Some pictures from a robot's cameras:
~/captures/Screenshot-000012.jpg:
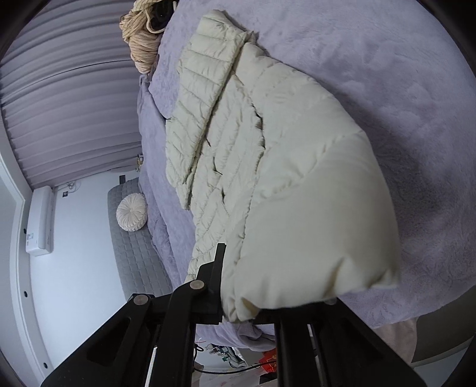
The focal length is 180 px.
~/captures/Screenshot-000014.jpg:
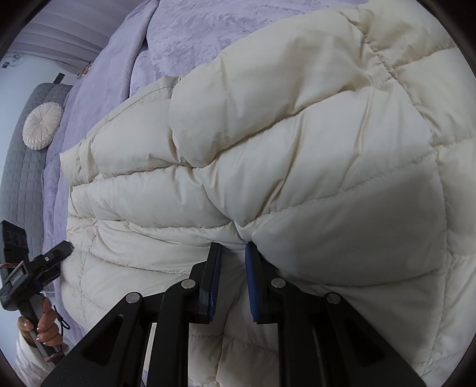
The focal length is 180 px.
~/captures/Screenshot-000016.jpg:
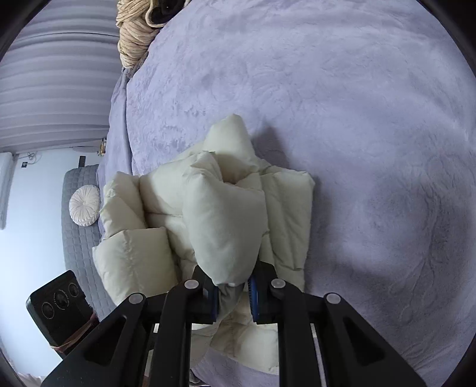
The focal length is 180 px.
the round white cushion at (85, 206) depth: 1.29 metres
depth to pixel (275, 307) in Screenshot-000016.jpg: 0.07 metres
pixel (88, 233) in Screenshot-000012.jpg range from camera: 1.66 metres
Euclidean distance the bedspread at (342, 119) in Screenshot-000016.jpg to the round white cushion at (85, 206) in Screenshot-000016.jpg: 1.85 metres
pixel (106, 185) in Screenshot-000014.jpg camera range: 0.14 metres
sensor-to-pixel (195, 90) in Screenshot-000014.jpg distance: 0.09 metres
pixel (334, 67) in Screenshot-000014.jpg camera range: 0.07 metres
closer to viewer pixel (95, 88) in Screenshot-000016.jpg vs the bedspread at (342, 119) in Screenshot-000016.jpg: The bedspread at (342, 119) in Screenshot-000016.jpg
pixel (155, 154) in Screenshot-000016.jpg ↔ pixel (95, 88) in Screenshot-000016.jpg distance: 1.79 metres
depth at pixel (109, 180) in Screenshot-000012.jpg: 2.18 metres
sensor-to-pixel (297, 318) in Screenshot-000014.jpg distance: 0.06 metres
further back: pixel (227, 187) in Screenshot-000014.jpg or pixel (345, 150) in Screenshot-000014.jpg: Pixel (227, 187) in Screenshot-000014.jpg
